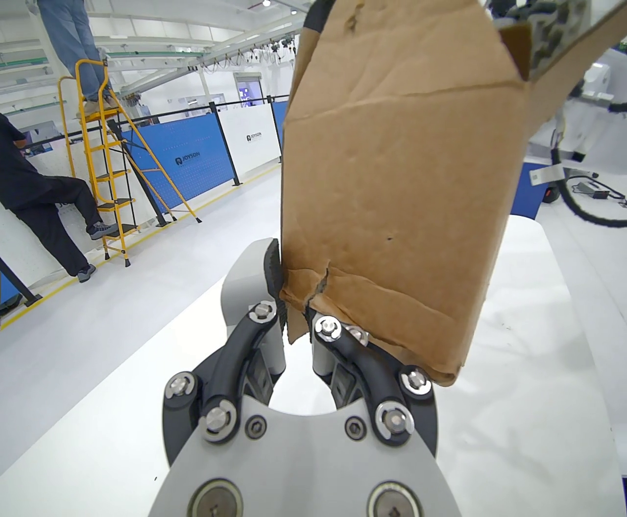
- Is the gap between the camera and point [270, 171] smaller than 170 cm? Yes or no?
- No.
